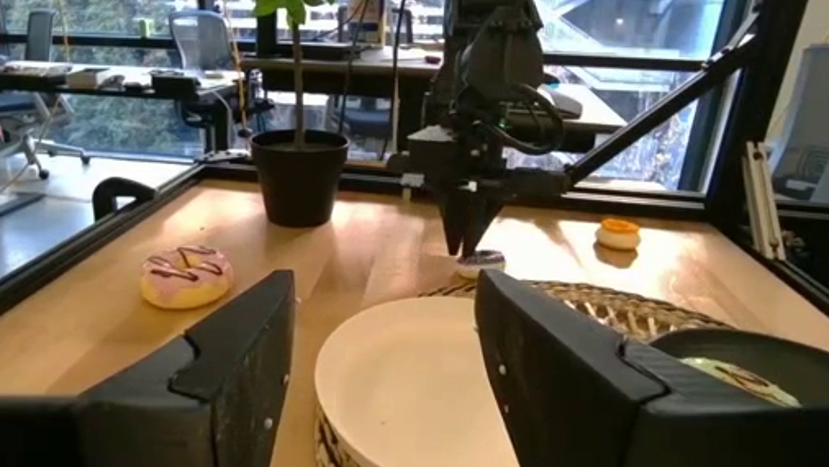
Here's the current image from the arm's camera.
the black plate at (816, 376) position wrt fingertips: 11.7 in right, then 6.5 in down, then 7.3 in forward.
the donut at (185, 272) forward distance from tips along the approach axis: 11.6 in.
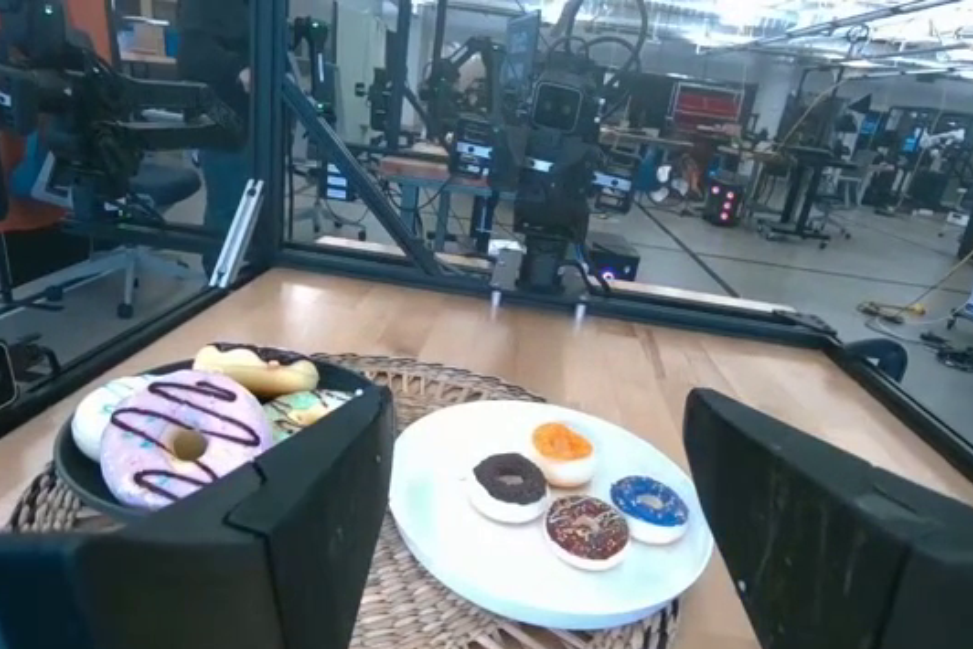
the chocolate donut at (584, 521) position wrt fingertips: 1.9 in right, then 6.6 in down, then 7.2 in forward.
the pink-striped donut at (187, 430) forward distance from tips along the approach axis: 7.0 in.
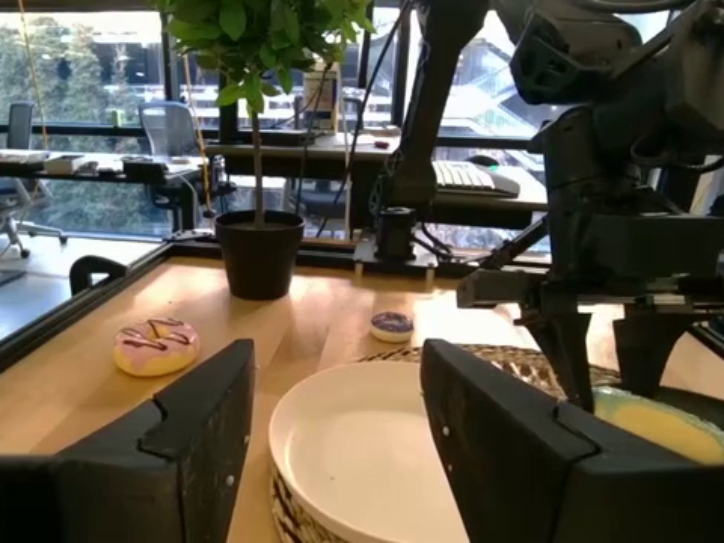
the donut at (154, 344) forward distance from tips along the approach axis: 11.5 in.
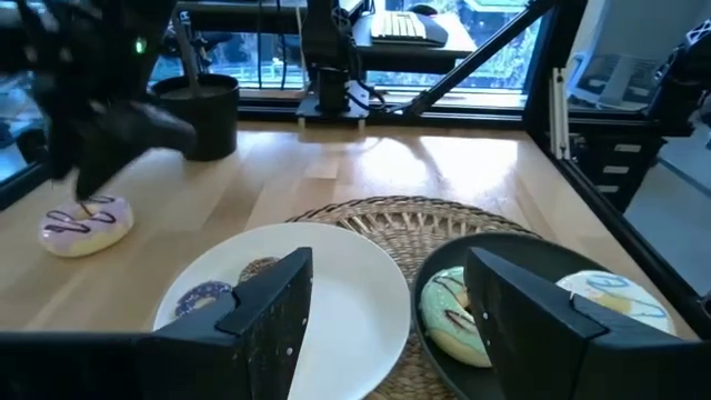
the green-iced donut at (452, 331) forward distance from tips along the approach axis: 3.8 in.
